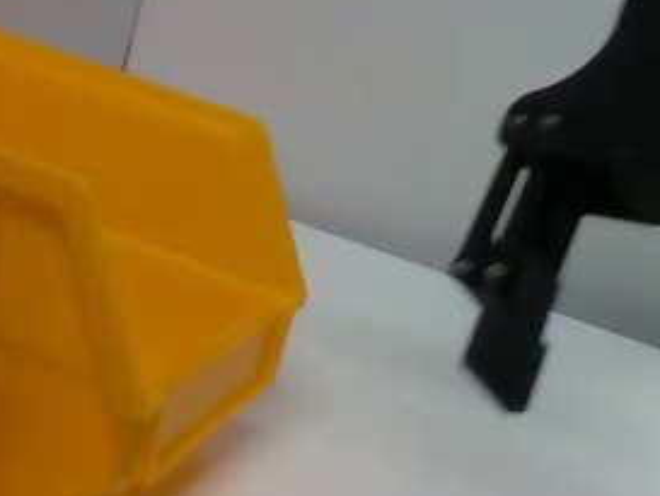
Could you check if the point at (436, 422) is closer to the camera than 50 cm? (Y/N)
N
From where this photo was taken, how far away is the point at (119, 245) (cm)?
59 cm
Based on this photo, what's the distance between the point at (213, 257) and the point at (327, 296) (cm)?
21 cm
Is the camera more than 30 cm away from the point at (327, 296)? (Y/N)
Y
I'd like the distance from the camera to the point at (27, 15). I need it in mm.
776 mm
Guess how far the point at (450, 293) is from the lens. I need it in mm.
829 mm
